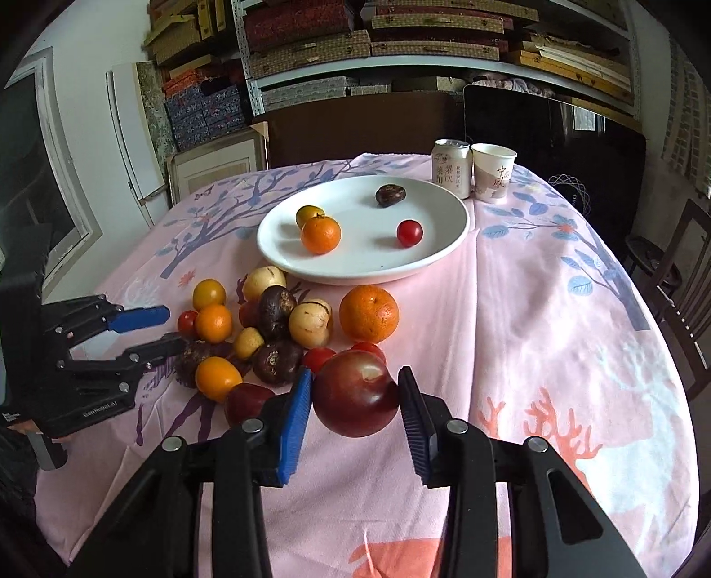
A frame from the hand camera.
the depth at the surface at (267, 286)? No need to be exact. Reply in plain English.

The distance between the lens and the surface at (267, 286) is 24 centimeters.

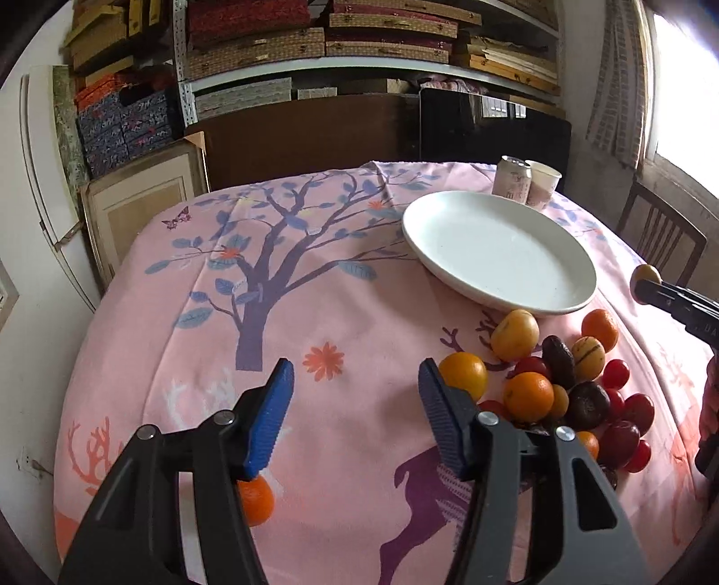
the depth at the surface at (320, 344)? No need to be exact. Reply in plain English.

The distance between the lens and the surface at (320, 344) is 22 centimeters.

